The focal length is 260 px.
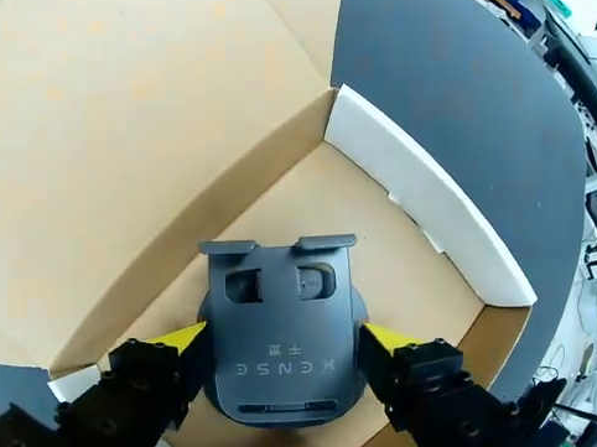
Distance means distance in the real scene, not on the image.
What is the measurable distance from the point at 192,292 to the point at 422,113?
0.171m

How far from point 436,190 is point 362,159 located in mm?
41

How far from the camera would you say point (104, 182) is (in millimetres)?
66

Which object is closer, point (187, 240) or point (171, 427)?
point (171, 427)

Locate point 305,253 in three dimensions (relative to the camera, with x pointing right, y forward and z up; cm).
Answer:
(0.3, 10.0, -1.1)

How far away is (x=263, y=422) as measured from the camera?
84 millimetres

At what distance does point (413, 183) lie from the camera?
110 millimetres

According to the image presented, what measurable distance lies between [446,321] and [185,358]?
126 millimetres

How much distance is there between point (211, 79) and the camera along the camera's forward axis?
0.075 meters

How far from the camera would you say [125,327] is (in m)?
0.101

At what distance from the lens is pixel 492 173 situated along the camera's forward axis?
14.3cm

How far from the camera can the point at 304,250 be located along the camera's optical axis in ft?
0.328

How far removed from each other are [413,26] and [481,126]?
0.377 ft

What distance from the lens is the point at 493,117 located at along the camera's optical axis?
0.512 ft

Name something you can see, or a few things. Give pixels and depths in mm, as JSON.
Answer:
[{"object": "white-walled cardboard box", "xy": [421, 190], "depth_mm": 108}, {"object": "dark grey metal phone stand", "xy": [283, 306], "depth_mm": 94}]

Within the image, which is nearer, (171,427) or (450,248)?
(171,427)

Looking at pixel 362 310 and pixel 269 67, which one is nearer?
pixel 269 67

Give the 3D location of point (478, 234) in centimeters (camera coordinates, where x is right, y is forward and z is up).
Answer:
(7.9, 9.5, -0.4)
